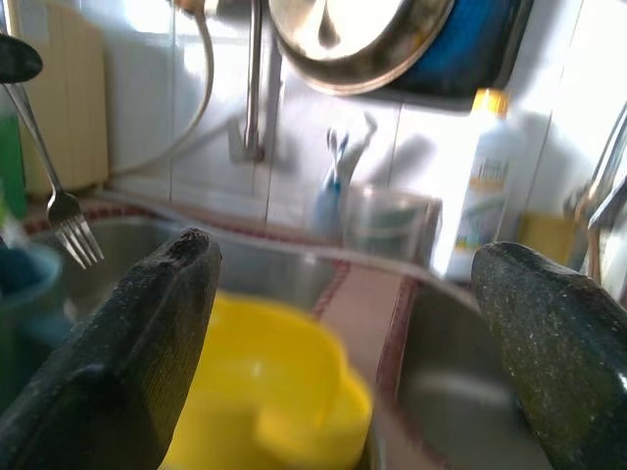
The spot at pixel (240,104) is how far from the camera? Use centimetres.
=> 63.6cm
The spot at pixel (65,66) is how far from the camera? Use centimetres.
=> 58.7cm
The spot at pixel (334,352) is how far from the camera? Use centimetres.
=> 20.7cm
The spot at pixel (520,78) is how far from the camera? Use centimetres.
=> 51.4cm
The spot at pixel (410,95) is how far from the camera? Use centimetres.
=> 53.3cm
The spot at pixel (518,259) is how far from the camera? Use centimetres.
=> 8.5cm
